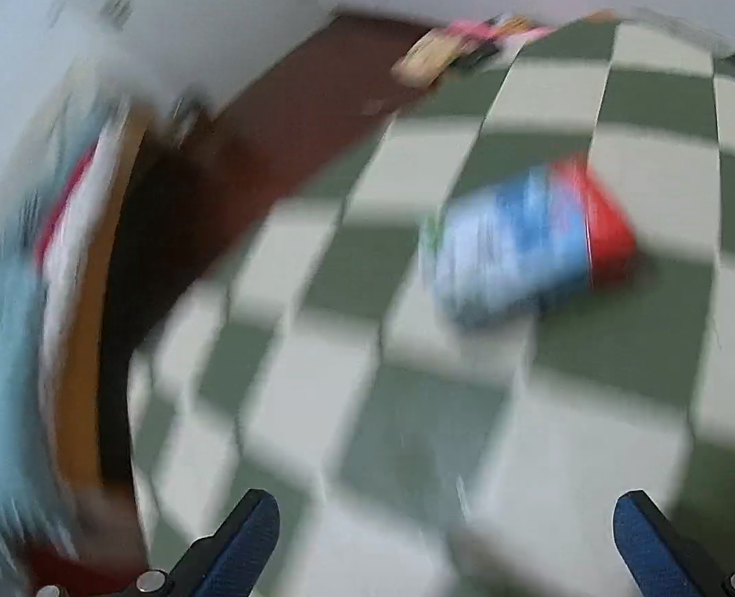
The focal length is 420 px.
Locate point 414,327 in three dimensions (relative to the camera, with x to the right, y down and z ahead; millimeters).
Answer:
(22, 14, 199)

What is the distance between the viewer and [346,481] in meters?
0.181

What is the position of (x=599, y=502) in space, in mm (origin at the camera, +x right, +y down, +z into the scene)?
(82, 71, 120)

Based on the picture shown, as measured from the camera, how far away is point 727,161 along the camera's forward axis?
14.9cm

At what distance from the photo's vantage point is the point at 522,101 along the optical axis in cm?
23.9

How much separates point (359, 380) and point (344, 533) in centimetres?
7.4

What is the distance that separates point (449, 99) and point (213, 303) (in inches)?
9.00

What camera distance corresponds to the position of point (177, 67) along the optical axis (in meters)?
1.900

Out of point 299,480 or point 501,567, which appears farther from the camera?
point 299,480

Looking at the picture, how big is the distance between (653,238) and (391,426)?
147 millimetres

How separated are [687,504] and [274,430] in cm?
20.1

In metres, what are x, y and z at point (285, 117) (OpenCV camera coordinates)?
(-0.341, -0.715, 1.532)

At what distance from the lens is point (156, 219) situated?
1805mm

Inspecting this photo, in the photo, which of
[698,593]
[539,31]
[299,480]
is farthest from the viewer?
[539,31]

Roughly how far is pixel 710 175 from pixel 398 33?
5.404 ft

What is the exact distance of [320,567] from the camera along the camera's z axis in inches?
6.60

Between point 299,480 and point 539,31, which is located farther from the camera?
point 539,31

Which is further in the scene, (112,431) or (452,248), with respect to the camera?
(112,431)

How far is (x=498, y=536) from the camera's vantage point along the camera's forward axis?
0.134 m

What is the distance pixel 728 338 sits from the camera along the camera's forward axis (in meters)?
0.118

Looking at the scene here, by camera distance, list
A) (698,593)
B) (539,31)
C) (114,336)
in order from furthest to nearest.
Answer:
(114,336), (539,31), (698,593)

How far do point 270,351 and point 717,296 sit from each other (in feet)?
0.774

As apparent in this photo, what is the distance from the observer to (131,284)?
1.623 m
